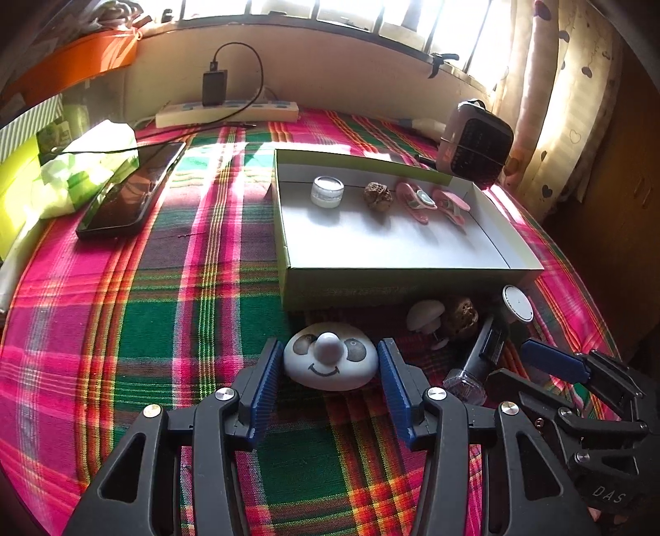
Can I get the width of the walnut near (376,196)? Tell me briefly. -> It measures about 1.0 in.
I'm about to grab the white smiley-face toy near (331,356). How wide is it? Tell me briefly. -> About 1.7 in.
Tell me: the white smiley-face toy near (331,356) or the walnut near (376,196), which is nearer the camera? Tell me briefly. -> The white smiley-face toy.
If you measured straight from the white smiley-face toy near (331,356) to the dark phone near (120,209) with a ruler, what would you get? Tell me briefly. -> 8.7 in or so.
